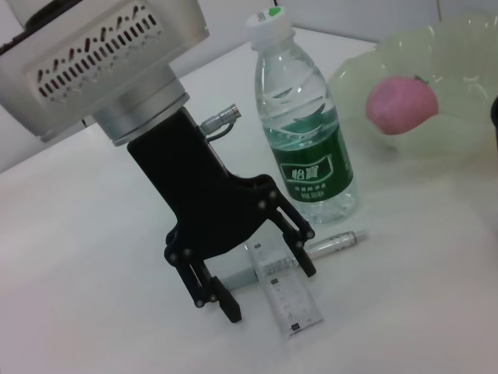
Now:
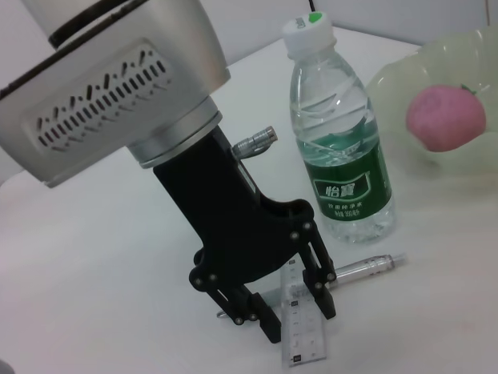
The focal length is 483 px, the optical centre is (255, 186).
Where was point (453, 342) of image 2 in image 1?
[411, 304]
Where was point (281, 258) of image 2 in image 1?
[250, 227]
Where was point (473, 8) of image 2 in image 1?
[425, 5]
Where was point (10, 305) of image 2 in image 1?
out of view
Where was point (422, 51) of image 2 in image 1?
[378, 47]
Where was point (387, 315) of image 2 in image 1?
[351, 285]
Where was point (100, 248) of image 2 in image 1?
[77, 244]
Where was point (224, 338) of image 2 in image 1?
[201, 317]
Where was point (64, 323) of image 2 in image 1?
[44, 315]
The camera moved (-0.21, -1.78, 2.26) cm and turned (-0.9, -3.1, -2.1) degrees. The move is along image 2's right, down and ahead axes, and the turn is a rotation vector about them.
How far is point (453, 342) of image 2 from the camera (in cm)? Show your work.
Match in image 1: (411, 304)
Lens distortion: small
Without the rotation = (411, 304) rotated by (0.9, 3.1, 2.1) degrees = (435, 304)
Parallax in y = 304 − 342 = -38 px
Pixels from centre = 304 − 186 = 118 px
Depth = (focal length × move down − pixels from centre × move ahead) ÷ parallax = (483 × (-1.78) − 118 × 2.26) ÷ (-38) = (-859.74 − 266.68) ÷ (-38) = -1126.42 ÷ (-38) = 29.6 cm
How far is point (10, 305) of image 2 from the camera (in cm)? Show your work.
Match in image 1: out of view, so can't triangulate
Depth ≈ 49.0 cm
